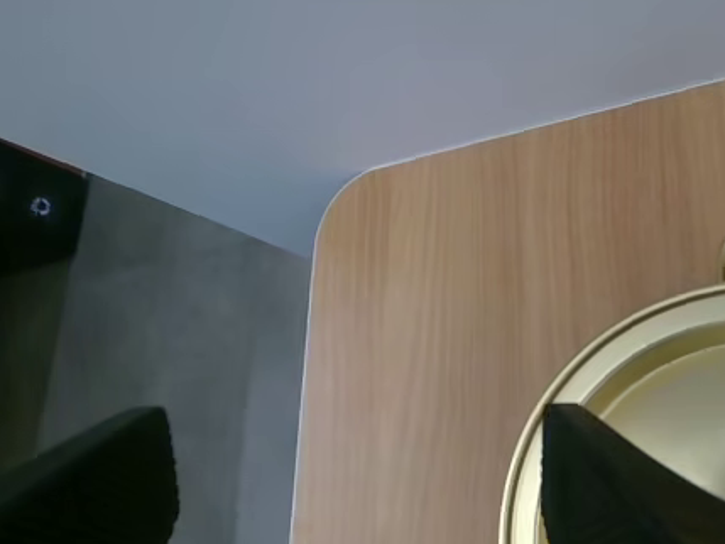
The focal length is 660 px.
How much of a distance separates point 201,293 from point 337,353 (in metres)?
1.277

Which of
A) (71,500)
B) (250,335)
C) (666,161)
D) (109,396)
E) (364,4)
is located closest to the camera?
(71,500)

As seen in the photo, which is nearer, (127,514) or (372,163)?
(127,514)

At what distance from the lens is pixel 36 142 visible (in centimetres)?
39.6

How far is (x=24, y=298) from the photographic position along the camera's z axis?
2131mm

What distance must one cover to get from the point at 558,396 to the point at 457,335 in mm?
120

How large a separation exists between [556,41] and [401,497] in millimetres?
234

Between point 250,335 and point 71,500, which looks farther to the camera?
point 250,335

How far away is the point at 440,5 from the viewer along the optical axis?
26.1cm

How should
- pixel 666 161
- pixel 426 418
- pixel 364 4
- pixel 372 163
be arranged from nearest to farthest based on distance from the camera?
pixel 364 4
pixel 666 161
pixel 426 418
pixel 372 163

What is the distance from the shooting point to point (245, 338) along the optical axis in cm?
148.2

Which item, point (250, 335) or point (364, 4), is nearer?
point (364, 4)

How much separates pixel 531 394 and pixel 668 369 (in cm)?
10.7

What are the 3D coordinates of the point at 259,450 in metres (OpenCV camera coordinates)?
(-0.207, 0.363, 1.367)

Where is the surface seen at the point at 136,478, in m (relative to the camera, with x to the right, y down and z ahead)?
(-0.034, 0.031, 0.102)

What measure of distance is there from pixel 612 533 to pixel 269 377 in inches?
53.41

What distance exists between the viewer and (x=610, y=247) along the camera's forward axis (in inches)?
12.09

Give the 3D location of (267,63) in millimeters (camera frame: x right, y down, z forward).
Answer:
(-43, -96, 306)

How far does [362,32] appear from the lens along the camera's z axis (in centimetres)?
28.1

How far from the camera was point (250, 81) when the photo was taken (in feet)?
1.056

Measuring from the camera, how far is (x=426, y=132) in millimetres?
367

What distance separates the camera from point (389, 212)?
0.398 m

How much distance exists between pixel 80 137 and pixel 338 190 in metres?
0.158
